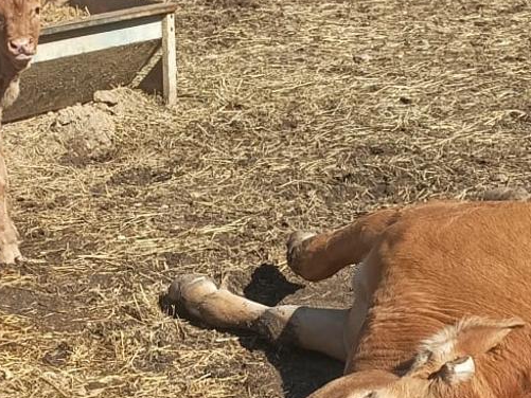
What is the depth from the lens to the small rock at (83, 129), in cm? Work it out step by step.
Opposite edges: (50, 130), (116, 130)
True size across the view ≈ 34.5 cm
Size in pixels = 116 - 50 = 66 px
Focal length ≈ 1390 px
Distance = focal length * true size / size in pixels = 1390 * 34.5 / 66 = 726.6 cm
